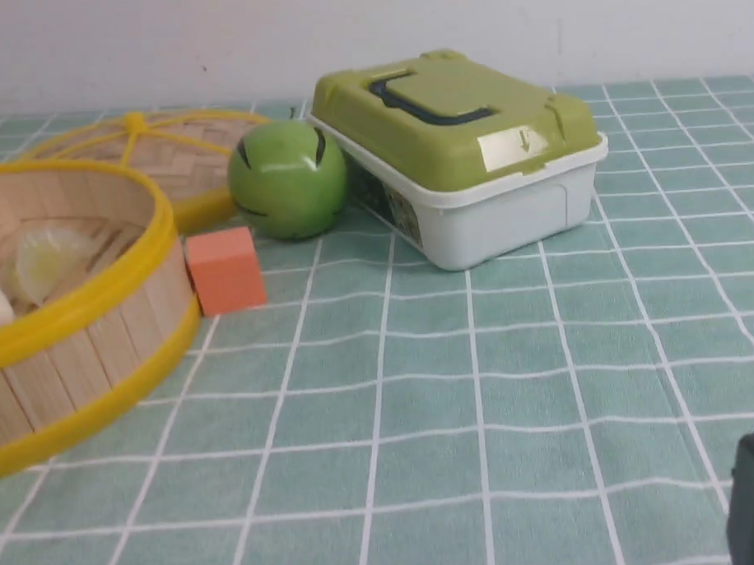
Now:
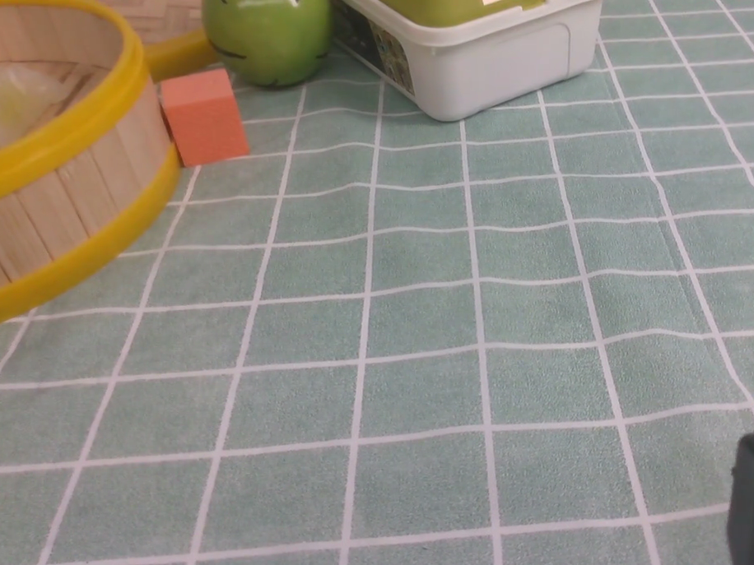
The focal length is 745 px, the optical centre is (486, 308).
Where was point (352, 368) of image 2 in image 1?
[359, 518]
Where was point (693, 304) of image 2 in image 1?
[692, 452]
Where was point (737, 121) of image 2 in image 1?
[726, 271]
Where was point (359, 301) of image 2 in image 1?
[367, 448]
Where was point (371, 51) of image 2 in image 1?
[384, 208]
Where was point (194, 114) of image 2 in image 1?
[216, 269]
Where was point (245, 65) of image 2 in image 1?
[266, 221]
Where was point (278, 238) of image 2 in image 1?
[291, 386]
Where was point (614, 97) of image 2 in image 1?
[609, 247]
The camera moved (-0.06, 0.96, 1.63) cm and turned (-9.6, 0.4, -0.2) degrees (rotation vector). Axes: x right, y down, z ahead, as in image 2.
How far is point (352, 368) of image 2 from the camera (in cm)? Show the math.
In image 1: (359, 518)
Lens distortion: small
Without the rotation = (359, 518) rotated by (9.6, -0.4, 0.2) degrees = (357, 388)
Parallax in y = 388 - 368 = 20 px
Pixels from centre = 388 - 308 = 80 px
Depth = (focal length × move down - pixels from centre × move ahead) / parallax = (745 × 0.96 - 80 × 1.63) / 20 = (715.2 - 130.4) / 20 = 584.8 / 20 = 29.2 cm
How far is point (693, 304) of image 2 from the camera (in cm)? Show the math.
In image 1: (692, 452)
Lens distortion: small
Without the rotation = (692, 452) rotated by (9.6, -0.4, 0.2) degrees = (682, 326)
Parallax in y = 326 - 304 = 22 px
Pixels from centre = 326 - 308 = 18 px
Depth = (focal length × move down - pixels from centre × move ahead) / parallax = (745 × 0.96 - 18 × 1.63) / 22 = (715.2 - 29.34) / 22 = 685.86 / 22 = 31.2 cm
